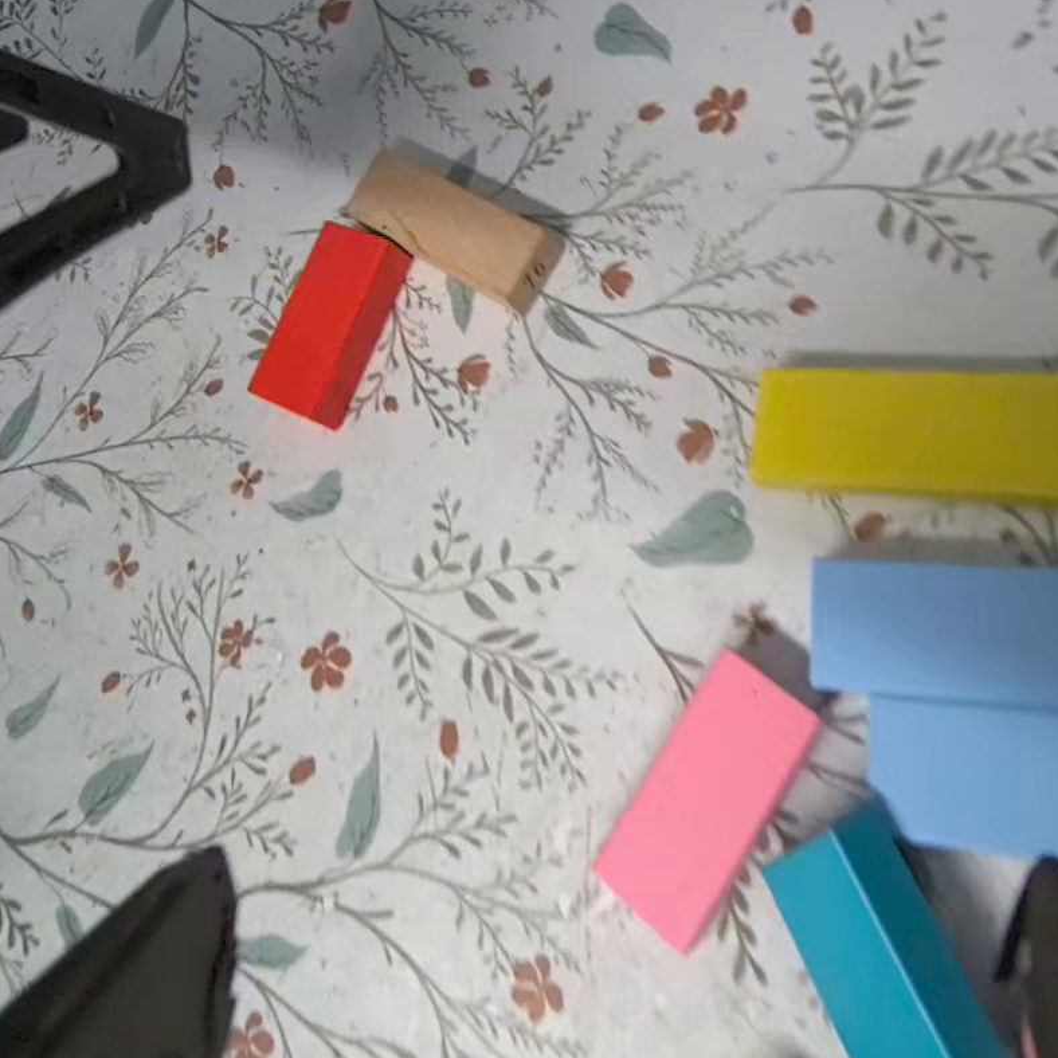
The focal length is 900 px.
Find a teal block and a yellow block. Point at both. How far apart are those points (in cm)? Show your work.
Teal block: pixel (896, 1002), depth ≈ 18.0 cm
Yellow block: pixel (943, 438), depth ≈ 22.1 cm
Difference in the image plane ≈ 10.6 cm
Depth difference = 22.1 - 18.0 = 4.1 cm
Distance = √(difference in the image plane² + depth difference²) = √(10.6² + 4.1²) = 11.4 cm
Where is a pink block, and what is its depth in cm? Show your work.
Location: (705, 798)
Edges: (650, 768), (759, 832)
Apparent span = √((759 - 650)² + (832 - 768)²) = 126 px
Actual span ≈ 2.9 cm
Distance = focal length × actual span / apparent span = 900 × 2.9 / 126 = 20.7 cm
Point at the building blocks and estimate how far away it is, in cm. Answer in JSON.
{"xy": [994, 767], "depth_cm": 19.7}
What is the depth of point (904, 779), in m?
0.202
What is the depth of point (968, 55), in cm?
26.3
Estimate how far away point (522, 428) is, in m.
0.275
